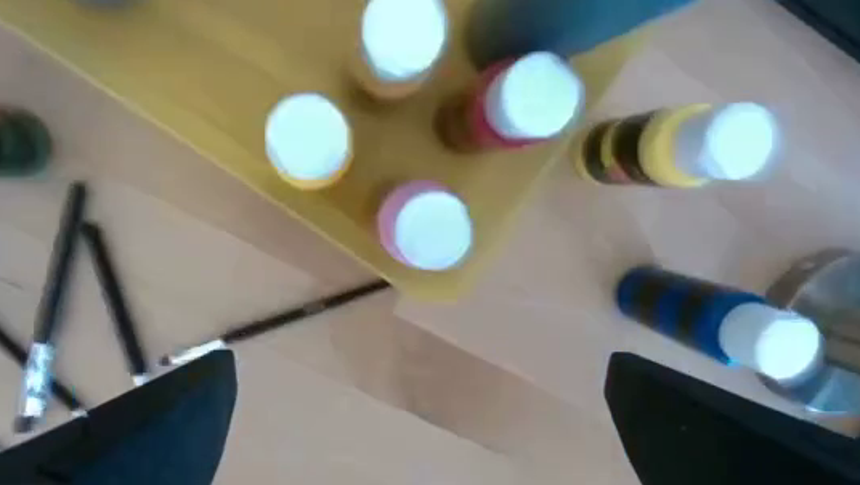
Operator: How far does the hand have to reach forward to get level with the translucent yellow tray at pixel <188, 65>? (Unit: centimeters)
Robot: approximately 17.9 centimeters
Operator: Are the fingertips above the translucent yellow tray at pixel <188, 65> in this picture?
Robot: no
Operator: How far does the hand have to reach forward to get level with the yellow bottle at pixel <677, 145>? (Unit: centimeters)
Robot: approximately 11.2 centimeters
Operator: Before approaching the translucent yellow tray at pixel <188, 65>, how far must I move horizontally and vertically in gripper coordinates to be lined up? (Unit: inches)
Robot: left by 4.1 inches, up by 2.7 inches
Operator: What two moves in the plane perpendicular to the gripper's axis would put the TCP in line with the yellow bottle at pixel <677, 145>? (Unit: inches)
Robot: right by 4.1 inches, up by 1.4 inches
